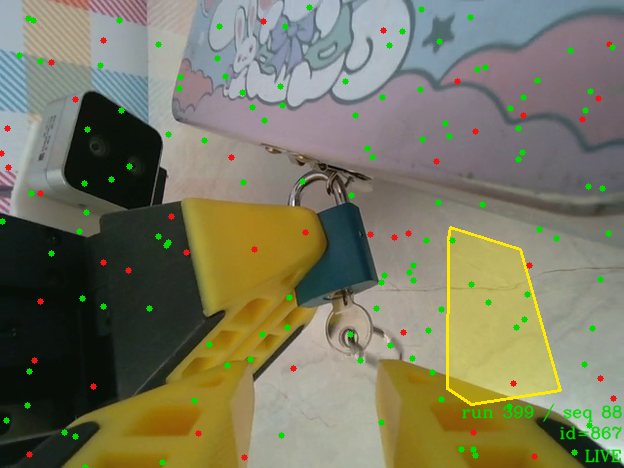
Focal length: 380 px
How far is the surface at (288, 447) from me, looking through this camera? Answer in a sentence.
I'd say 11.5 inches.
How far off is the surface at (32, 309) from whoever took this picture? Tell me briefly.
About 4.3 inches.
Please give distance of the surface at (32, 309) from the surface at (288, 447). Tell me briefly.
Around 9.4 inches, point to point.
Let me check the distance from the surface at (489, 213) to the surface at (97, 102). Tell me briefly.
Straight line: 6.3 inches.
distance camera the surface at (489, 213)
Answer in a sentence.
The surface at (489, 213) sits about 6.0 inches away.
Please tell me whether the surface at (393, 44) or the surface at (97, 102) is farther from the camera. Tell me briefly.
Farther: the surface at (97, 102)
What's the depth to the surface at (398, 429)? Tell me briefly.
Maybe 2.8 inches.
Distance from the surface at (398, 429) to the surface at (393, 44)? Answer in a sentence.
That's roughly 2.8 inches.
